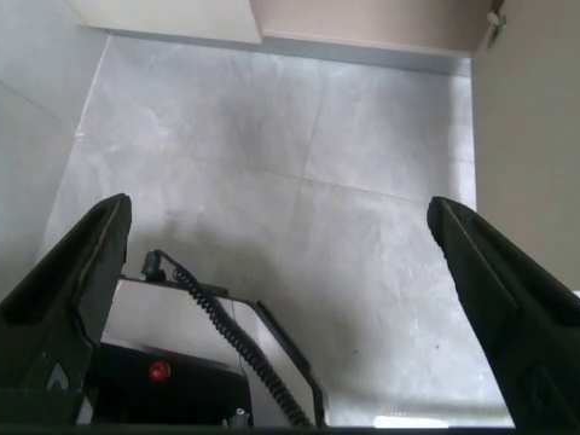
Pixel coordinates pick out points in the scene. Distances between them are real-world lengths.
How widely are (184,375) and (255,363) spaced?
96mm

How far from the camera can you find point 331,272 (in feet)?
2.500

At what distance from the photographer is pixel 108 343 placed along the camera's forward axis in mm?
512

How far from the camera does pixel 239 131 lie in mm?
839

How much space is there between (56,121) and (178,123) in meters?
0.268

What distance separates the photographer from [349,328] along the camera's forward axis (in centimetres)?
74.2

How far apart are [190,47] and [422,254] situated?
2.185 ft

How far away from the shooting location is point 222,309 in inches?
20.66

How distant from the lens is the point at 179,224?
82.0cm

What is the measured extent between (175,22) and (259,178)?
1.114ft

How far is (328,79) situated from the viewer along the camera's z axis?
83.3 cm

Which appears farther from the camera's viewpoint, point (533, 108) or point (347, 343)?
point (347, 343)

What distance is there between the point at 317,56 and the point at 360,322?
0.540 meters

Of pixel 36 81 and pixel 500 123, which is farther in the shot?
pixel 36 81

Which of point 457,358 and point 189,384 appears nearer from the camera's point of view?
point 189,384

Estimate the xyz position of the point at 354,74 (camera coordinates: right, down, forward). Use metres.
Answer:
(0.132, -0.296, 0.828)

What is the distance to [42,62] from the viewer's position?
2.483ft

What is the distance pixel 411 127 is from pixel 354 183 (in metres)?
0.154

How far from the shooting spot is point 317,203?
0.789 m

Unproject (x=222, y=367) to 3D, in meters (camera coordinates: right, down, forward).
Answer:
(-0.087, 0.195, 0.507)

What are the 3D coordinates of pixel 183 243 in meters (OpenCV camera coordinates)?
(-0.223, 0.054, 0.812)
